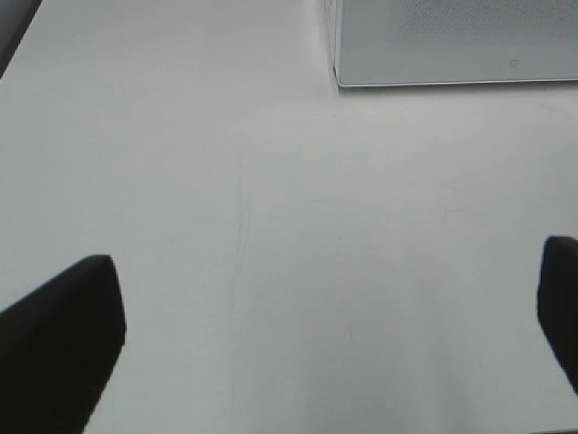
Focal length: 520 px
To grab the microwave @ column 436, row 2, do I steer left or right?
right
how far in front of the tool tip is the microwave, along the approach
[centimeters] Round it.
39
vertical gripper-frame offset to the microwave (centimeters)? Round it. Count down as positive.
-3
